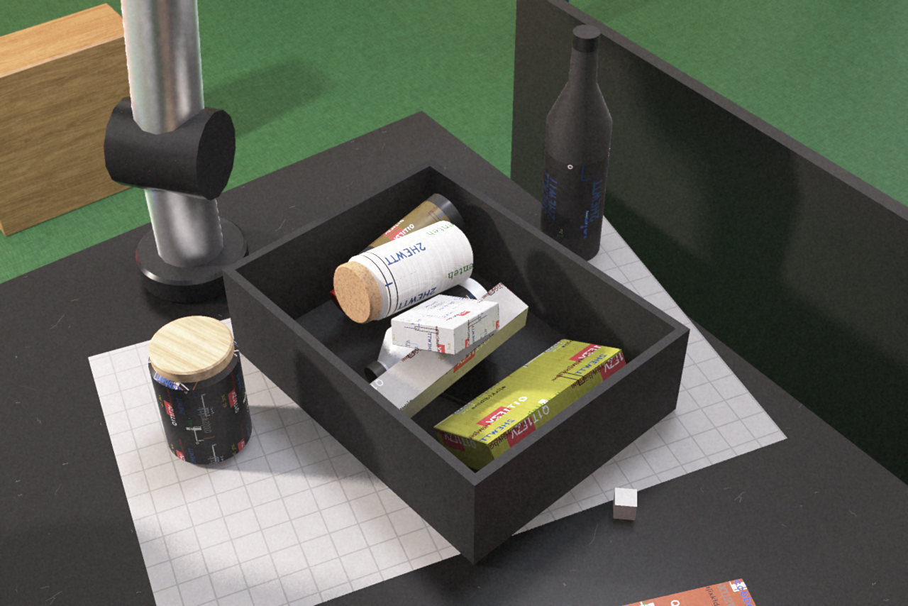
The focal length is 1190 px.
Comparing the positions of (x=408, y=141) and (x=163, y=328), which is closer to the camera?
(x=163, y=328)

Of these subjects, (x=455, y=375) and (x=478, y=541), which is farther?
(x=455, y=375)

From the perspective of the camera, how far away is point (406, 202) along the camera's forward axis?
1428mm

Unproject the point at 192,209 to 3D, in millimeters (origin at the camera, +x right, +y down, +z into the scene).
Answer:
(-300, -107, 1367)

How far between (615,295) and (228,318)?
0.460 metres

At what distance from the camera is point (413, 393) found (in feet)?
3.939

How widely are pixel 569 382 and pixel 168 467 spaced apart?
1.391 ft

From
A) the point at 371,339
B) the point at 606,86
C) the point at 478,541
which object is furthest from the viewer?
the point at 606,86

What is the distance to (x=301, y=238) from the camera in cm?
133.3

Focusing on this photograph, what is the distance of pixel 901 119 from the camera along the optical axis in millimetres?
2838

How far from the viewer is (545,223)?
4.778ft

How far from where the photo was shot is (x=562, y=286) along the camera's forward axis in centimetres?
133.1

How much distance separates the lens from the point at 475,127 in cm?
282.0

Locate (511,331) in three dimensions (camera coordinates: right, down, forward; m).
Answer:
(0.061, 0.030, 1.276)

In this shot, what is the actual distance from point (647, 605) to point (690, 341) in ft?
1.247

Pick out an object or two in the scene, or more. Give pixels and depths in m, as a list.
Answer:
- box [444,369]: 1.218 m

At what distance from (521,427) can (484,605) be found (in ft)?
0.574

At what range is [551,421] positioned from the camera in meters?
1.123
